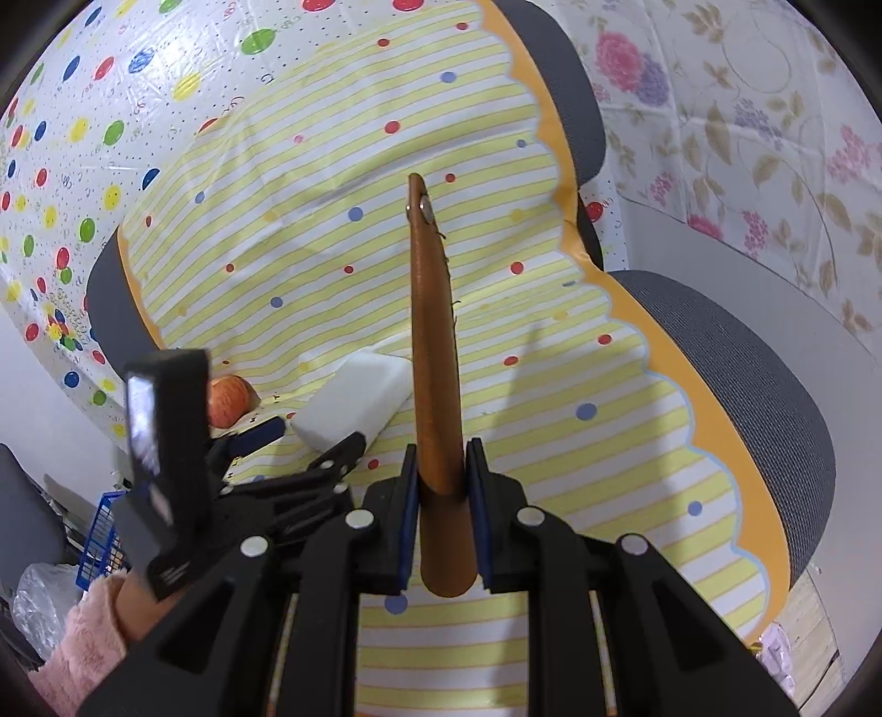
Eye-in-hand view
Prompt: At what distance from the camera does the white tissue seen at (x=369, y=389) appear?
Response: The depth is 28.3 cm.

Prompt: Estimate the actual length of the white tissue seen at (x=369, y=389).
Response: About 11.0 cm.

